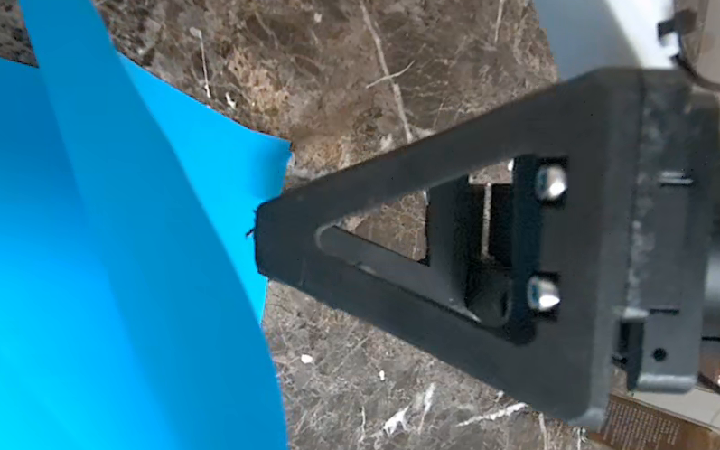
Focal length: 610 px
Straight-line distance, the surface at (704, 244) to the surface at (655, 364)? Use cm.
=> Close to 2.7 centimetres.
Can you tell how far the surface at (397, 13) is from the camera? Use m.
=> Depth: 0.297 metres.
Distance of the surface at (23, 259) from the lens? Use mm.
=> Its depth is about 183 millimetres.
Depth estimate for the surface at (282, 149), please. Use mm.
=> Roughly 256 millimetres from the viewpoint.
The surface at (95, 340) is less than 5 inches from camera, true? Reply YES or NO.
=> NO.
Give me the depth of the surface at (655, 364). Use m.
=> Depth: 0.146 metres.
